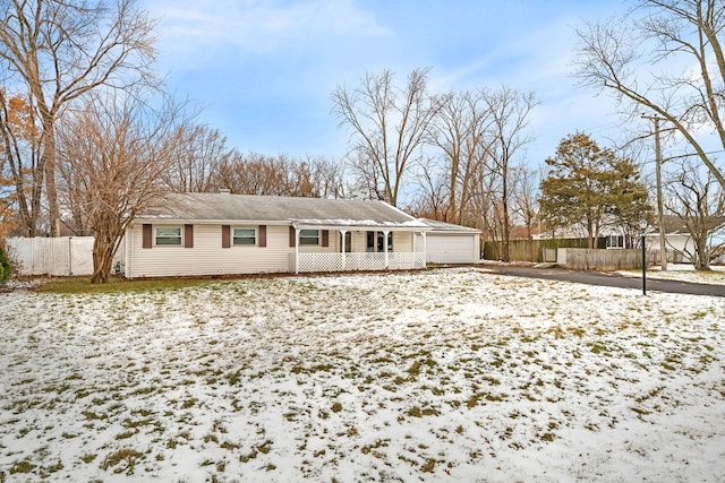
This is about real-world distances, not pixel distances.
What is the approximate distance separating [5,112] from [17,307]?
14.0m

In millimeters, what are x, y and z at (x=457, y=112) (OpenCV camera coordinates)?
(7028, -9595, 29219)

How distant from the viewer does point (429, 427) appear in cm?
359

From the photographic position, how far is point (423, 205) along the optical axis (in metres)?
35.9

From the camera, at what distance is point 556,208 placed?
24.8 metres

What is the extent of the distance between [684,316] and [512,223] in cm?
2950

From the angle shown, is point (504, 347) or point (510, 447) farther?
point (504, 347)

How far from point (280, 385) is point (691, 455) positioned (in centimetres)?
383

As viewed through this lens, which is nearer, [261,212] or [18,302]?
[18,302]

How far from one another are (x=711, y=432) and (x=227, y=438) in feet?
14.3

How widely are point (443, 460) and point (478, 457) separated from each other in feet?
0.98

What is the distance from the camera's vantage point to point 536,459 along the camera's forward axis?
3.15m

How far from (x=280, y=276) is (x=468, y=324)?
949 cm

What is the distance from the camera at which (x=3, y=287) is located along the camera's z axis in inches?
466

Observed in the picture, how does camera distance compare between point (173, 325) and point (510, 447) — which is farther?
point (173, 325)

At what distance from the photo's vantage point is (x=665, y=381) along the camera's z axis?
186 inches

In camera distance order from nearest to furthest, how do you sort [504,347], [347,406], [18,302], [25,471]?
[25,471], [347,406], [504,347], [18,302]

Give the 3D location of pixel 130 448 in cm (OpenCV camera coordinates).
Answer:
(-187, 167, 317)

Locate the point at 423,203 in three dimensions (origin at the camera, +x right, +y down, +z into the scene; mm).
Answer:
(5510, -3501, 35750)

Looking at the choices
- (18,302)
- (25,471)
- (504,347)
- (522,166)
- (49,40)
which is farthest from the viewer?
(522,166)

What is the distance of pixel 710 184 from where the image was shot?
18938mm

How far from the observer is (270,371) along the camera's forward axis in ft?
15.9

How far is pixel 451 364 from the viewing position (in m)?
5.10
